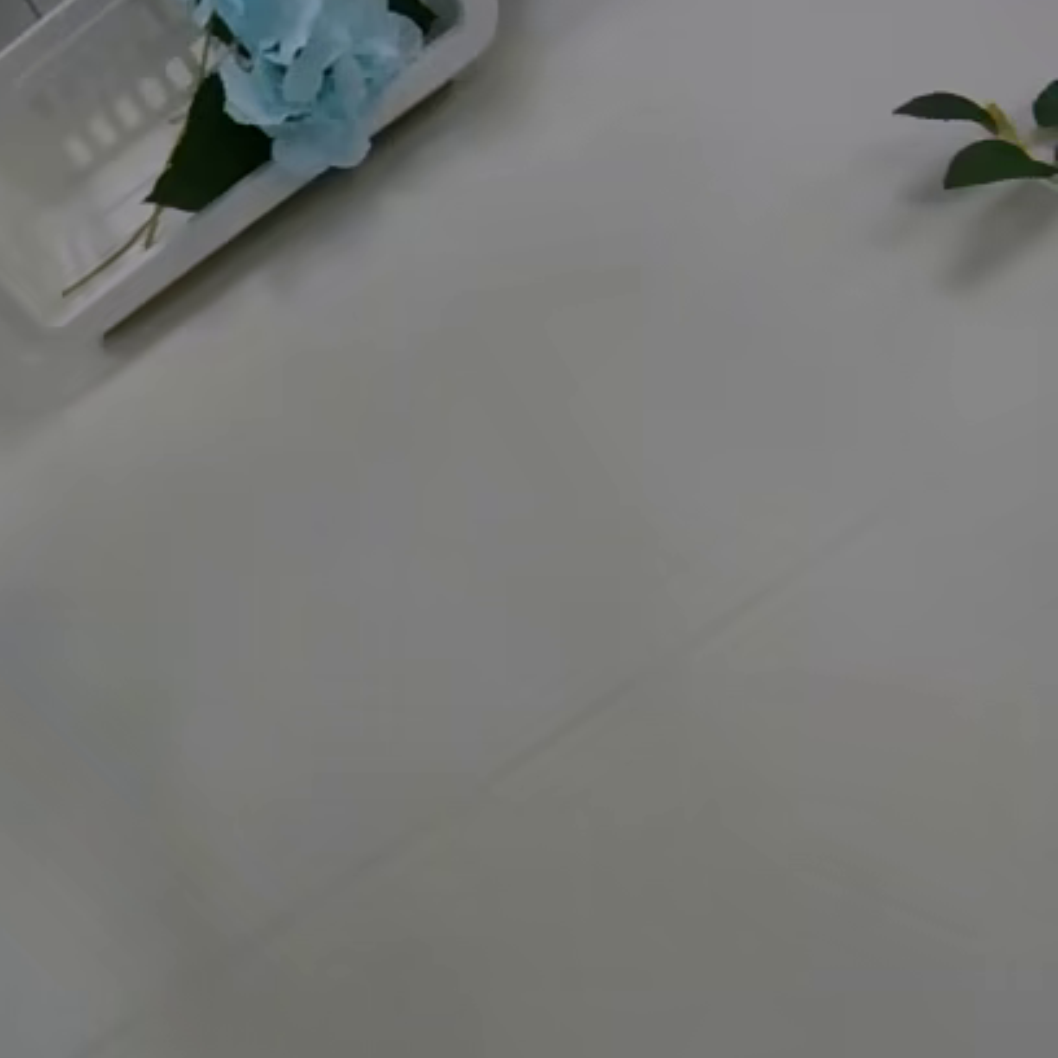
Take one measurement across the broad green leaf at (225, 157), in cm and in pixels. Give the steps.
True size ≈ 4.6 cm
Edge pixels: (181, 138), (252, 170)
Size in pixels = √((252 - 181)² + (170 - 138)²) = 78 px
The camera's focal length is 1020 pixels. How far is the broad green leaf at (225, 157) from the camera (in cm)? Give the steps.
Distance = focal length × true size / size in pixels = 1020 × 4.6 / 78 = 60.2 cm
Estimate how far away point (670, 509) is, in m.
0.41
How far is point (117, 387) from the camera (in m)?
0.65
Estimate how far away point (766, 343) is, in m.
0.43
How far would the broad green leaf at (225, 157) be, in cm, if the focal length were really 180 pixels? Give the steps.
Distance = focal length × true size / size in pixels = 180 × 4.6 / 78 = 10.6 cm
